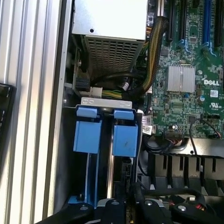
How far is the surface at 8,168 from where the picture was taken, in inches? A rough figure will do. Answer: 12 in
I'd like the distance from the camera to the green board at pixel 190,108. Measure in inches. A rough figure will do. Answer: 12 in
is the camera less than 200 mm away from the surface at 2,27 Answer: No
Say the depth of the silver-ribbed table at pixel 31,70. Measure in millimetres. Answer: 320 mm
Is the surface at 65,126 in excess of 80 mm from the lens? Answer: Yes
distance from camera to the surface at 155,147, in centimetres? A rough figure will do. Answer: 29 cm
